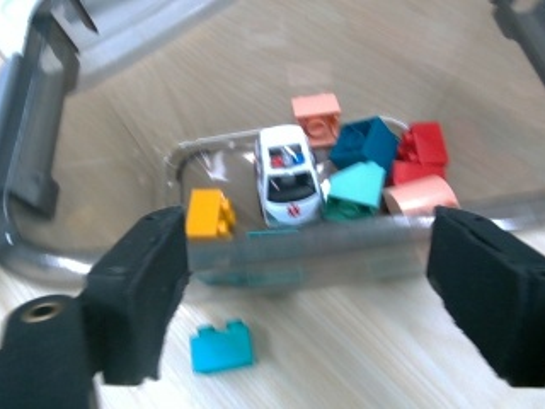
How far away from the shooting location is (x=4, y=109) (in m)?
0.15

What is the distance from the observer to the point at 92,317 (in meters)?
0.07

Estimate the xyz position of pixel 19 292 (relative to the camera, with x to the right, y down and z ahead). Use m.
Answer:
(-0.169, 0.059, 0.247)

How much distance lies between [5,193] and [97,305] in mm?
95

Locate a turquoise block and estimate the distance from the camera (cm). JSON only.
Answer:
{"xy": [220, 348], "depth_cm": 19.5}

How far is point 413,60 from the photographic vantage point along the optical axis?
320 mm

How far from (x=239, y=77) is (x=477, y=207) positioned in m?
0.26

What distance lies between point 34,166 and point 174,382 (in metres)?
0.14

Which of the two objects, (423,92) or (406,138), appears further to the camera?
(423,92)

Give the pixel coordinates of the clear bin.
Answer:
(24, 126)

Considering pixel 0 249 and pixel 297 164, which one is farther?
pixel 297 164

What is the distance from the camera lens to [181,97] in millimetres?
316

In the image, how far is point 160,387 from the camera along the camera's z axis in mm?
217

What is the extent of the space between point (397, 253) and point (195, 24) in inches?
12.82

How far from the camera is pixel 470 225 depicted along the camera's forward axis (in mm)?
83

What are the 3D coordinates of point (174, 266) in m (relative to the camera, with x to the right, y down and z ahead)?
(-0.022, 0.014, 0.085)

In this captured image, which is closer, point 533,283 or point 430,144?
point 533,283

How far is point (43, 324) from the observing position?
0.06 m

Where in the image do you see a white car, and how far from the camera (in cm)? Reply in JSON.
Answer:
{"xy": [288, 174], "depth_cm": 22.8}

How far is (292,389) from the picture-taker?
213 millimetres
